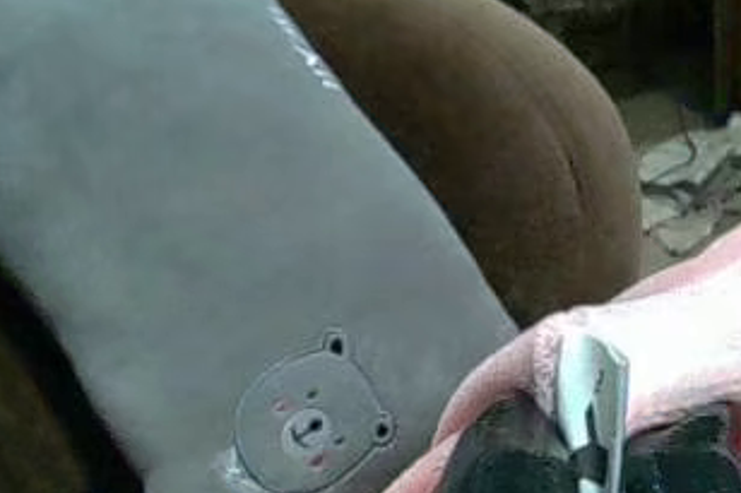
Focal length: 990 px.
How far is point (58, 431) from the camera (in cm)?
62.5
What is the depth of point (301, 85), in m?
0.58
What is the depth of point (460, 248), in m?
0.63
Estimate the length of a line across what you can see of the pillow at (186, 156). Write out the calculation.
Actual size ≈ 21.6 cm
Edge pixels: (21, 282), (319, 55)
Size in pixels = √((319 - 21)² + (282 - 55)²) = 375 px
